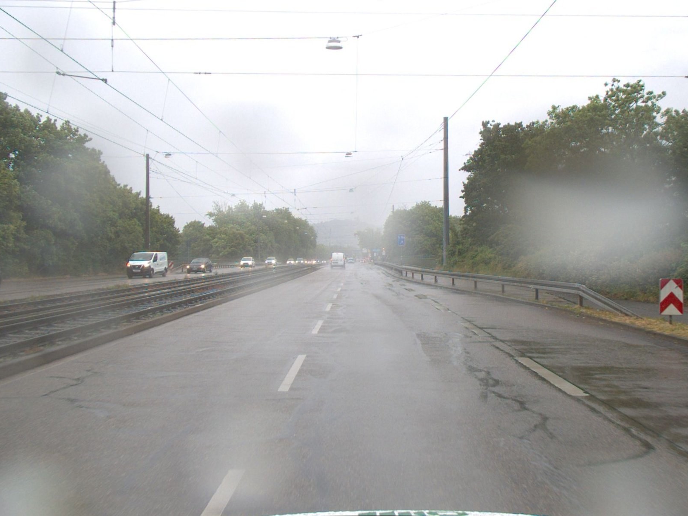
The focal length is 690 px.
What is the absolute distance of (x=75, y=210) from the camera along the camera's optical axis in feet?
179

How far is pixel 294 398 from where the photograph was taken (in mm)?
7632

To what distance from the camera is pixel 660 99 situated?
32.8 metres

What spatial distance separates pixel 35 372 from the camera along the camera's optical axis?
9.26 metres

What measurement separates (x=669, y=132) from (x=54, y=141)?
44.6 metres

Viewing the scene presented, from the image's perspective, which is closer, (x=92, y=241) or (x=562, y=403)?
(x=562, y=403)

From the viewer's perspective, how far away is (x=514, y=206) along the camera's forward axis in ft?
155

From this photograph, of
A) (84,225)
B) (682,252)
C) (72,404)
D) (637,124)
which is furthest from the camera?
(84,225)

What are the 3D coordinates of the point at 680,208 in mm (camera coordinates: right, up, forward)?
(13804, 1940, 27860)

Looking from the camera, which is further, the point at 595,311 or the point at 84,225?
the point at 84,225

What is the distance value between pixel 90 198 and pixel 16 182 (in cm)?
791

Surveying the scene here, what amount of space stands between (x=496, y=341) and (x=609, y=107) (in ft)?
80.0

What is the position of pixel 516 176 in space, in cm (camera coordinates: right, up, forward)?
(1181, 535, 4692)

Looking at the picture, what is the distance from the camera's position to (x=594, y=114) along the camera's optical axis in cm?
3342

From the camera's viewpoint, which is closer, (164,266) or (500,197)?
(500,197)

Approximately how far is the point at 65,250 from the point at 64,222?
232 centimetres

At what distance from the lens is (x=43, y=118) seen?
5938cm

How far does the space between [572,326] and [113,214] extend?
51856 millimetres

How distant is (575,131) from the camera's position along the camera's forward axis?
33.1 m

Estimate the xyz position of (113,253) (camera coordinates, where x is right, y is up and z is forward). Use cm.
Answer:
(-2084, 35, 6392)

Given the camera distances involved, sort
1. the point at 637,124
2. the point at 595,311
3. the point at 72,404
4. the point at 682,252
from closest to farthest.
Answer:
the point at 72,404, the point at 595,311, the point at 682,252, the point at 637,124

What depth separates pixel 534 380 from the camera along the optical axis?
29.3ft

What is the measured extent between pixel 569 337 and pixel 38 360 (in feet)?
31.0
